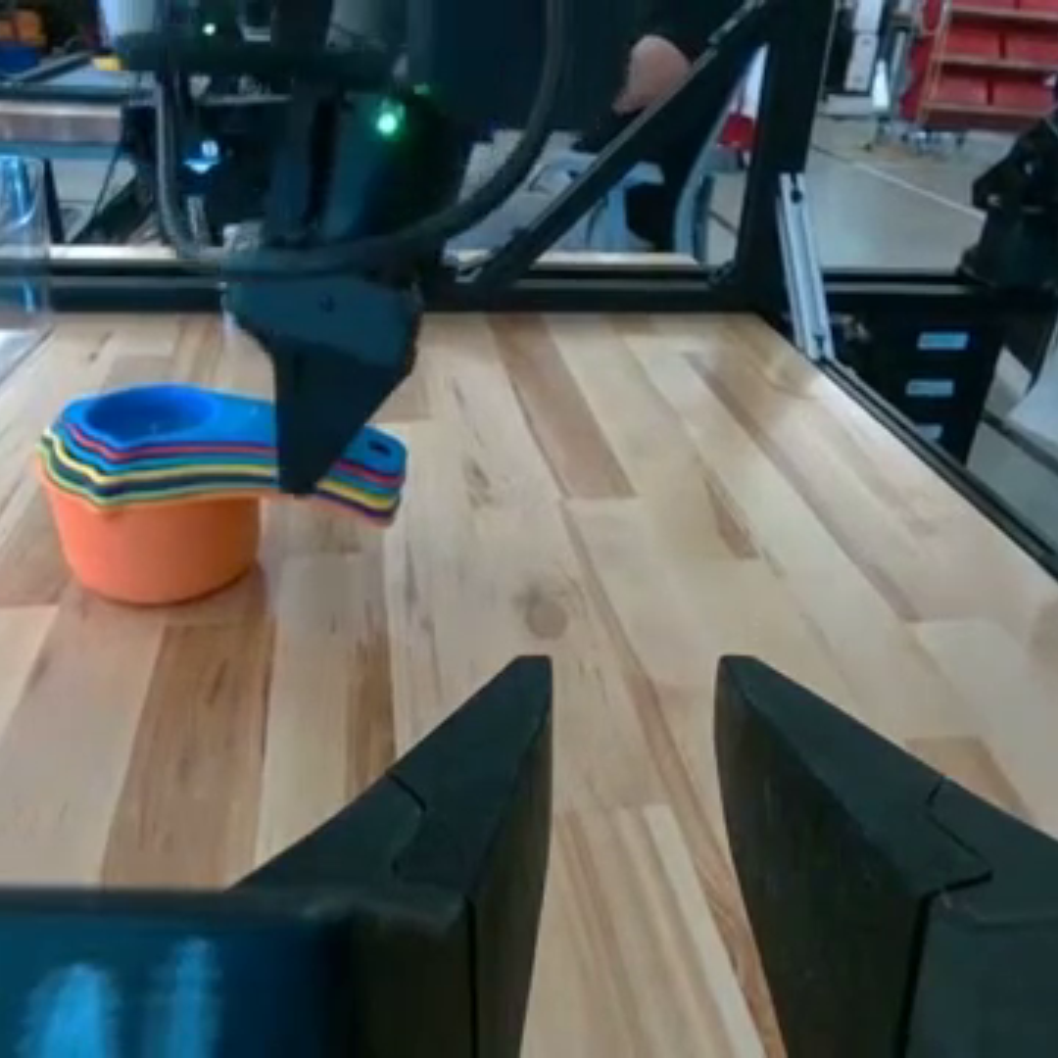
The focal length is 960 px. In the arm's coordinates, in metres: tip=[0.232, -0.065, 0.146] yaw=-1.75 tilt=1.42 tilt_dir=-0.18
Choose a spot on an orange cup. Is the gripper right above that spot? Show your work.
Orange cup: pixel (151, 553)
Going straight down, the gripper lands: below the picture
Gap right in the picture ≈ -0.167 m
Gap up in the picture ≈ 0.236 m
Picture right, in the arm's axes = (cos(yaw), sin(yaw)) = (cos(-1.75), sin(-1.75)) = (-0.178, -0.984)
Picture up, in the arm's axes = (-sin(yaw), cos(yaw)) = (0.984, -0.178)
Move = gap right × picture right + gap up × picture up = -0.167 × (-0.178, -0.984) + 0.236 × (0.984, -0.178) = (0.262, 0.122) m
New position = tip + move = (0.232, -0.065) + (0.262, 0.122) = (0.494, 0.057) m
Distance to move = √(0.262² + 0.122²) = 0.289 m
Lined up (within 0.02 m)? 0.289 ≥ 0.02, so no
